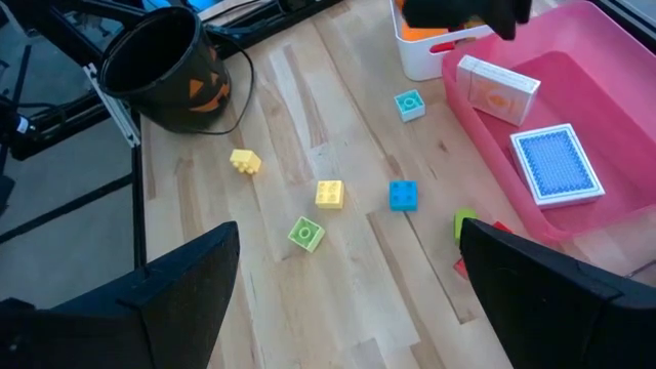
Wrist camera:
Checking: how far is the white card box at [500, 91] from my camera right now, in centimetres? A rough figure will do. 39 cm.
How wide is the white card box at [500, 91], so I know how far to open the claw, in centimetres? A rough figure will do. 6 cm.
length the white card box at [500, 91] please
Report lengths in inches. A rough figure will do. 4 in.
